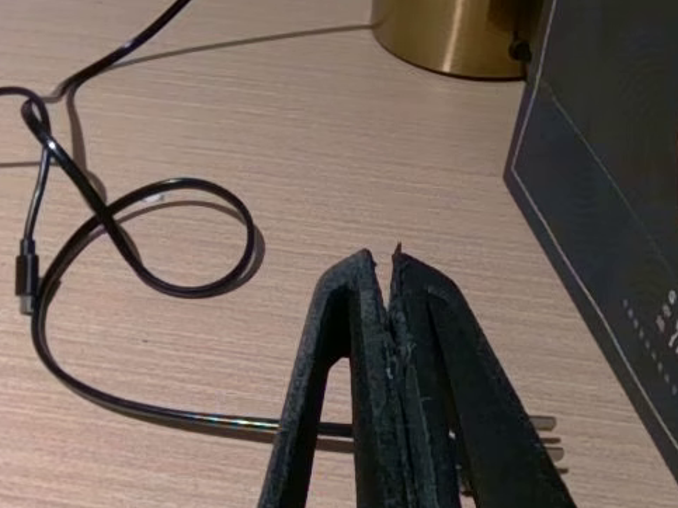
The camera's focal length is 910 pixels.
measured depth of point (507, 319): 35.0 cm
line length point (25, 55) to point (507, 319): 29.8 cm
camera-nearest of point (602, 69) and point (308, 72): point (602, 69)
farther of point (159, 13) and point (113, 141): point (159, 13)
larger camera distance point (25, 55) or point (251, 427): point (25, 55)
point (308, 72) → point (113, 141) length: 11.5 cm
